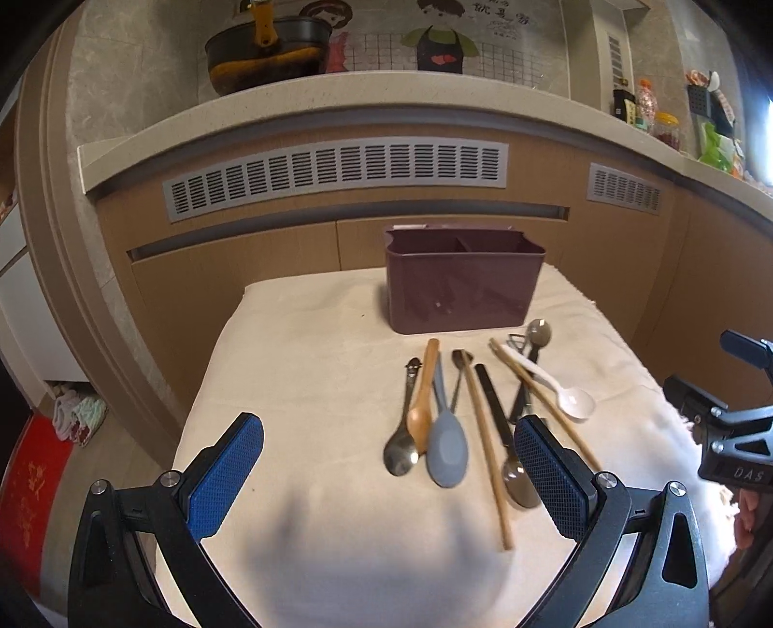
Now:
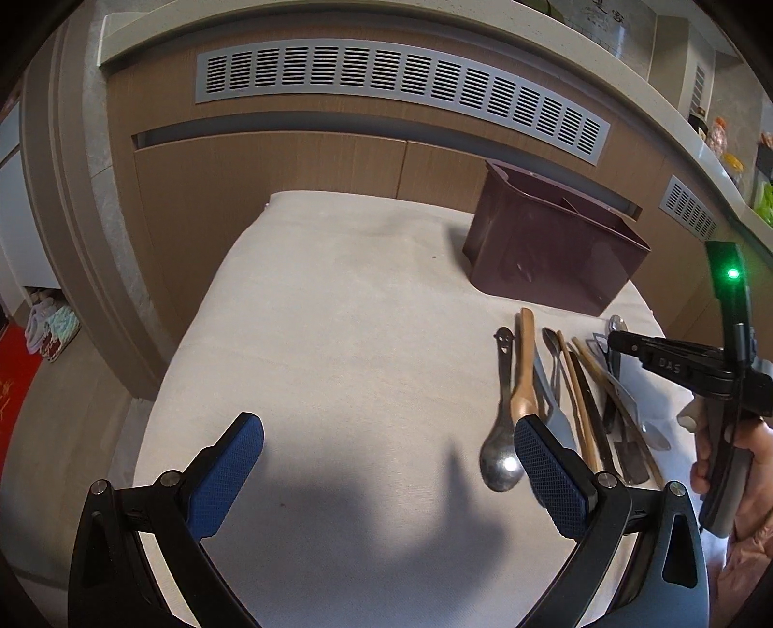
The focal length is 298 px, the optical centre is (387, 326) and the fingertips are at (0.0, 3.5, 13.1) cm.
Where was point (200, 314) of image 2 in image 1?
[200, 385]
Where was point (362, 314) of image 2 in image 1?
[304, 368]
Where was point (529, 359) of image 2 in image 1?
[428, 378]
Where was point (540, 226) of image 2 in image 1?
[428, 273]
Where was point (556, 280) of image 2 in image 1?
[471, 307]
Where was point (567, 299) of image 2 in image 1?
[485, 319]
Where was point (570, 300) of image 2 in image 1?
[488, 319]
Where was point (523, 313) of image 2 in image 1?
[429, 343]
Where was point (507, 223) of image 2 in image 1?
[398, 280]
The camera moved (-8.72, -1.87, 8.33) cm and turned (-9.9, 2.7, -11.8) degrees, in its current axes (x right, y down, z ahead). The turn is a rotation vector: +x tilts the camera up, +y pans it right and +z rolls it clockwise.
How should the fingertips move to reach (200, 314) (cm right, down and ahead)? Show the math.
Same point in image 1: (200, 385)
Lens distortion: too large to triangulate
Depth by eye ≈ 20.5 cm
Right of the camera ≈ -15.1 cm
Down from the camera ≈ -1.0 cm
Offset = (right, down, depth) - fingertips = (-15.1, -1.0, 20.5) - (0.0, 3.5, 13.1) = (-15.1, -4.5, 7.4) cm
Would the fingertips close on that exact spot? no
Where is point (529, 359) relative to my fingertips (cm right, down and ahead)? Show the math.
Same point in image 1: (428, 378)
Lens distortion: too large to triangulate
Depth by eye ≈ 21.0 cm
Right of the camera ≈ 10.9 cm
Down from the camera ≈ 2.5 cm
Offset = (right, down, depth) - fingertips = (10.9, 2.5, 21.0) - (0.0, 3.5, 13.1) = (10.9, -1.0, 7.9) cm
Would the fingertips close on that exact spot? no
